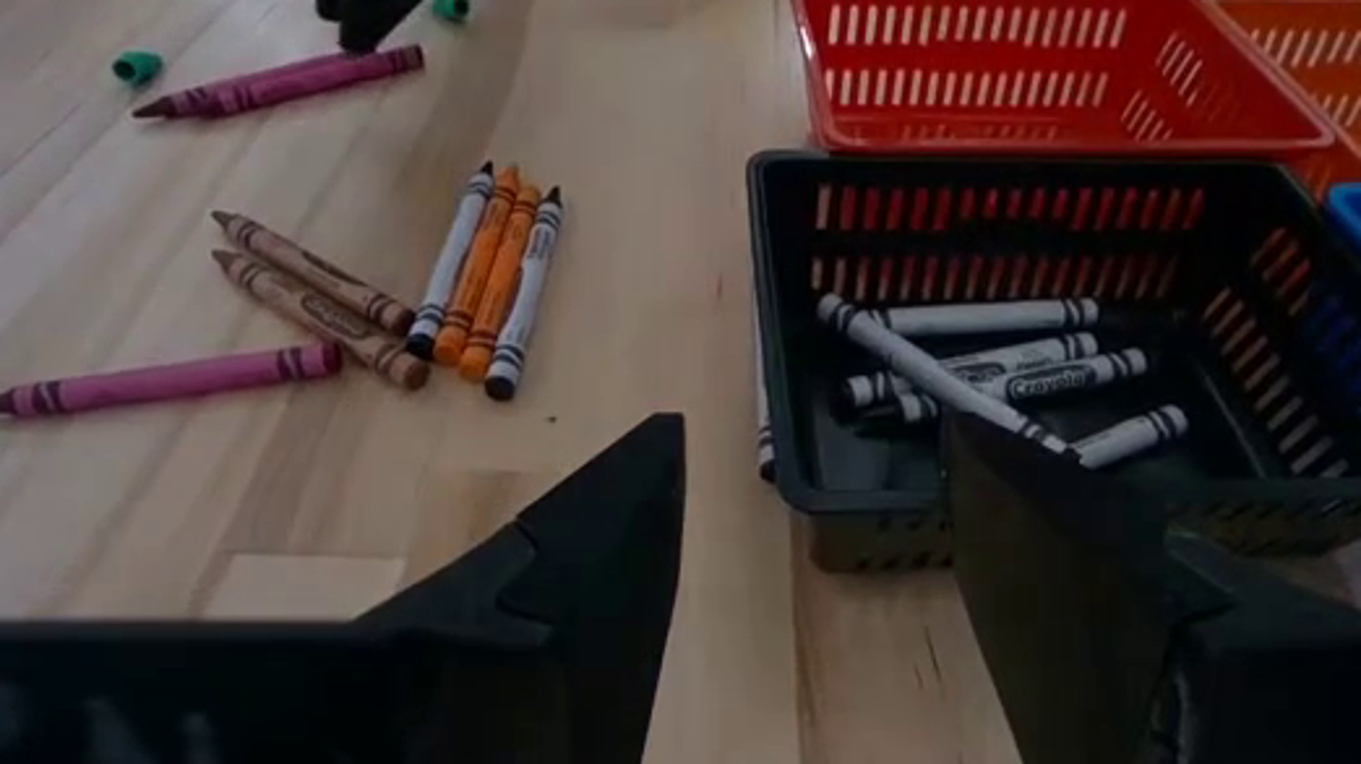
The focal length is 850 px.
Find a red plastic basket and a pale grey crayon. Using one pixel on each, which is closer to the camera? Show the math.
Red plastic basket: pixel (997, 63), depth ≈ 33.1 cm
Pale grey crayon: pixel (1033, 314), depth ≈ 25.8 cm
Depths: 25.8 < 33.1
Closer to the camera: pale grey crayon
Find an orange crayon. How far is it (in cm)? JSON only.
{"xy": [504, 267], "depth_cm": 26.5}
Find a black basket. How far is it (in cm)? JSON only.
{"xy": [1338, 436], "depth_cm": 21.1}
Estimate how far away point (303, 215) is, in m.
0.290
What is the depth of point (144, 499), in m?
0.210
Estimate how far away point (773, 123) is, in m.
0.343
